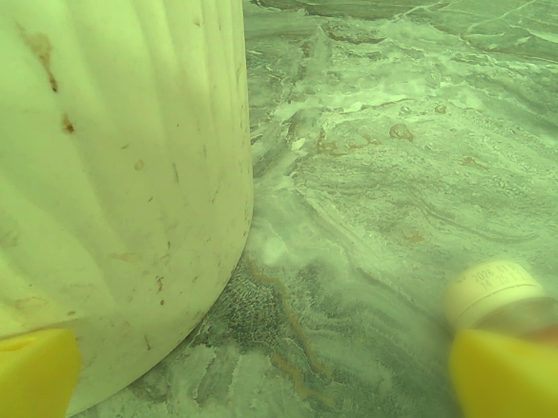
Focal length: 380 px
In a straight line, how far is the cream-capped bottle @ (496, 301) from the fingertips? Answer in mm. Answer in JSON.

{"answer_mm": 84}

